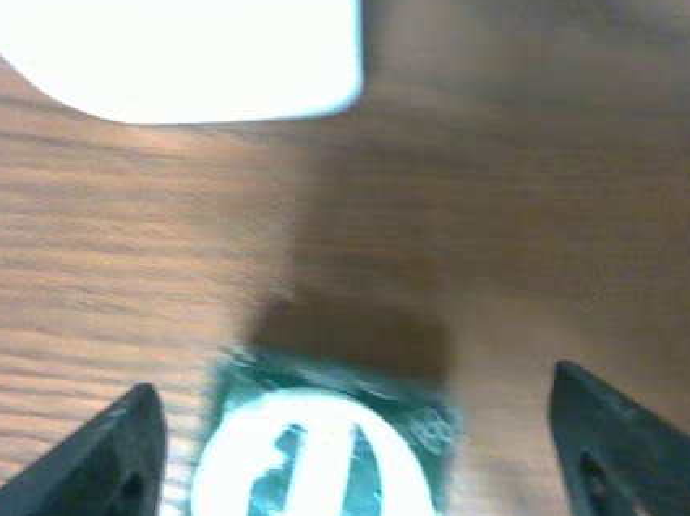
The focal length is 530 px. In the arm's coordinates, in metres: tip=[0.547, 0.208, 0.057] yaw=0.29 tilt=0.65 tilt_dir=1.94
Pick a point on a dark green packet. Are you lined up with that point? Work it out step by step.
Dark green packet: pixel (376, 439)
Where the gripper would land if it went straight down: (352, 398)
Error right in the picture ≈ 0.006 m
Error up in the picture ≈ -0.009 m
Picture right, in the arm's axes = (cos(yaw), sin(yaw)) = (cos(0.29), sin(0.29)) = (0.958, 0.286)
Picture up, in the arm's axes = (-sin(yaw), cos(yaw)) = (-0.286, 0.958)
Move = error right * picture right + error up * picture up = 0.006 * (0.958, 0.286) + (-0.009) * (-0.286, 0.958) = (0.008, -0.007) m
Goal = tip + move = (0.547, 0.208) + (0.008, -0.007) = (0.555, 0.201) m
Length of the move = sqrt(0.008^2 + (-0.007)^2) = 0.011 m
Lined up (within 0.02 m)? 0.011 < 0.02, so yes
